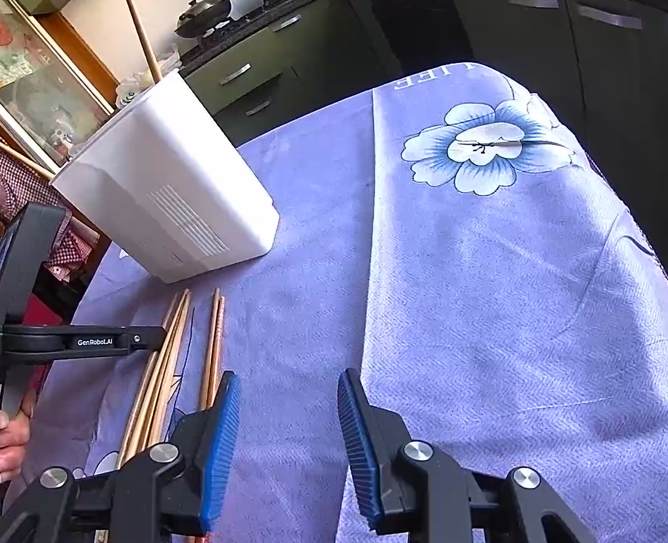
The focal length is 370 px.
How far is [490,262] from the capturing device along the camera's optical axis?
20.0 centimetres

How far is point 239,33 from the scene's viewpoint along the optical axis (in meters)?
1.344

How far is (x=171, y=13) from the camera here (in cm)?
158.5

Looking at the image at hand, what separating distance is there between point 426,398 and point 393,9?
132.4 cm

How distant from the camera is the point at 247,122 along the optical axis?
1.645 m

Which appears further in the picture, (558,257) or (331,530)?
(558,257)

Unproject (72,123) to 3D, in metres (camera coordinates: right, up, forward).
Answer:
(-1.103, 0.673, 1.212)

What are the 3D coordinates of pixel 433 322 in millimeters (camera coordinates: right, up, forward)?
(54, -27, 192)

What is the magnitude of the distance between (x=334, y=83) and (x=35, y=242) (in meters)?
1.720

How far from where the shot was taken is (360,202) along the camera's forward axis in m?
0.285

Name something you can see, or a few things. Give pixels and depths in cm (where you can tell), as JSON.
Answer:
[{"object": "holder", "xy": [168, 186], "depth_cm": 23.9}, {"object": "chopstick", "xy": [141, 33]}]

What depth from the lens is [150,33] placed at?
1.621 m

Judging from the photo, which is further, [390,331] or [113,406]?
[113,406]

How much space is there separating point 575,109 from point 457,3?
1.299ft

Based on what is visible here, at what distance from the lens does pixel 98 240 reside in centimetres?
124.9

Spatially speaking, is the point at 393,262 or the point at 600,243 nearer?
the point at 600,243

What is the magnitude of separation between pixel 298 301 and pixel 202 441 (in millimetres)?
167

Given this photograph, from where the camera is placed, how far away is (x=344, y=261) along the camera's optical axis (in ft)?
0.826
